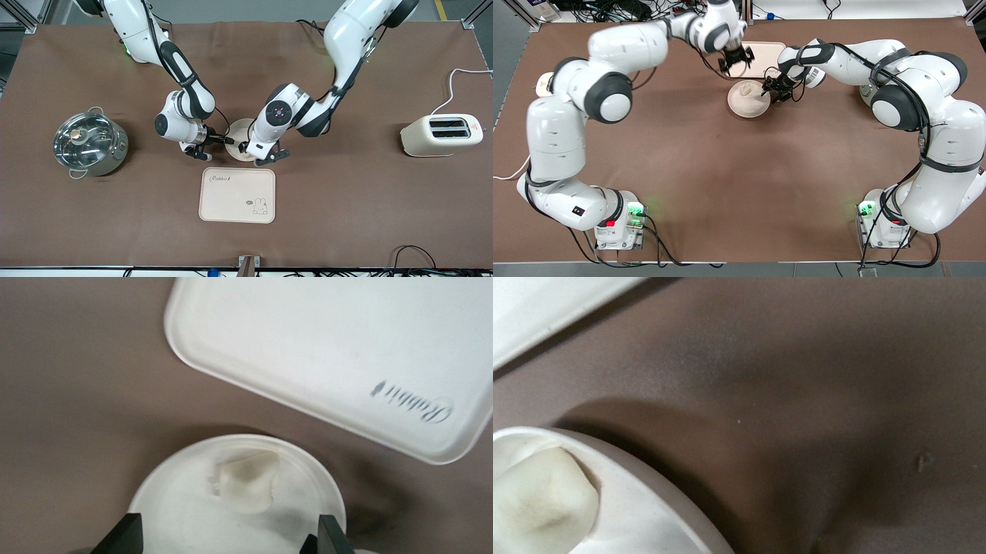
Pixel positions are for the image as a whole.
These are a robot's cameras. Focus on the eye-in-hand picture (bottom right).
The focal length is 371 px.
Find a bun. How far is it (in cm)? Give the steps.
Location: (537, 508)
Edge pixels: (500, 543), (584, 472)
Apparent size = √((584 - 500)² + (543 - 472)²) = 110 px
Physical size ≈ 5.4 cm
Distance from the camera = focal length × physical size / apparent size = 371 × 5.4 / 110 = 18.2 cm
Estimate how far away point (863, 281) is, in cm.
10.1
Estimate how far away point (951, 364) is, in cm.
9.9
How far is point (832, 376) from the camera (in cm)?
11.5
